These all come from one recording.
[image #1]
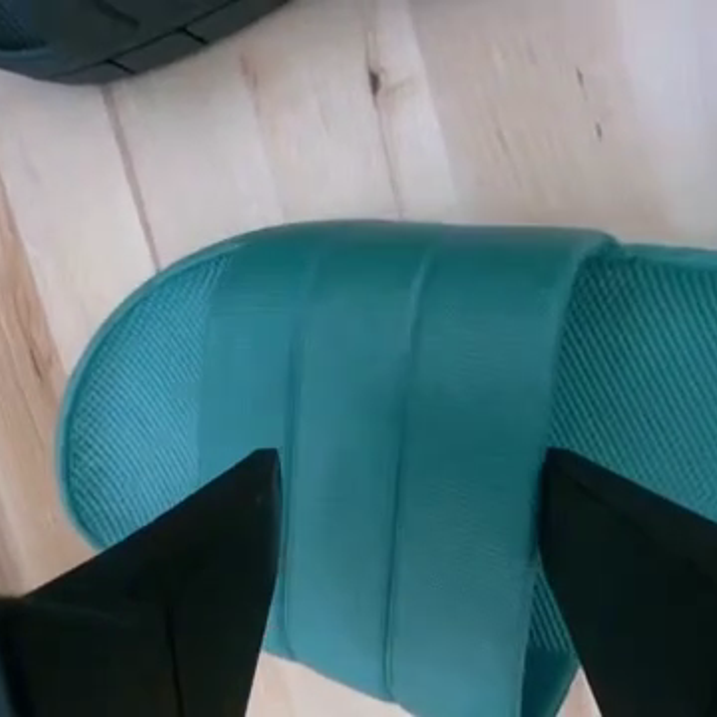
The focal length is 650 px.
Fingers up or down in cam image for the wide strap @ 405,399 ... Up
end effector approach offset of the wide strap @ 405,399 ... 0.007 m
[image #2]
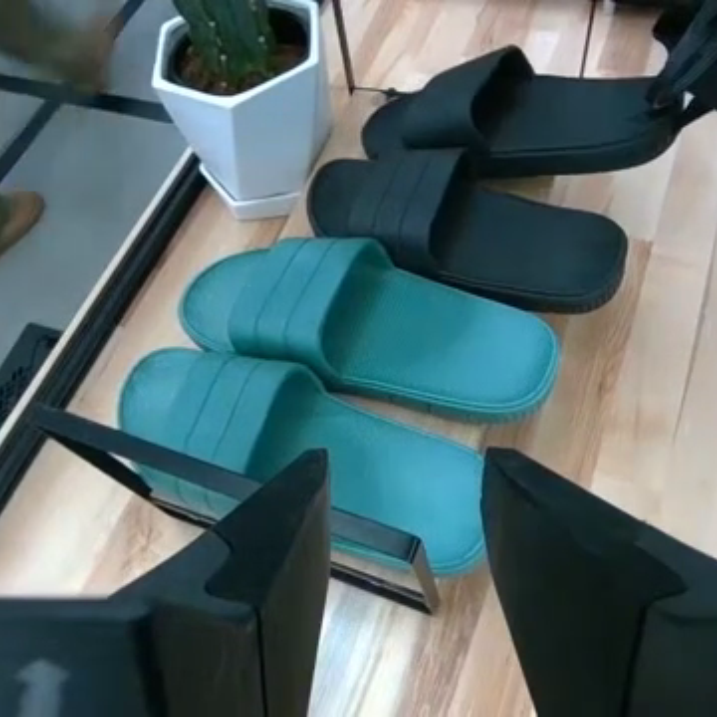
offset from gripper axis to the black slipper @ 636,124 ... Right: 0.170 m, up: 0.060 m
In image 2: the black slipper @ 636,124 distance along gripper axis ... 0.339 m
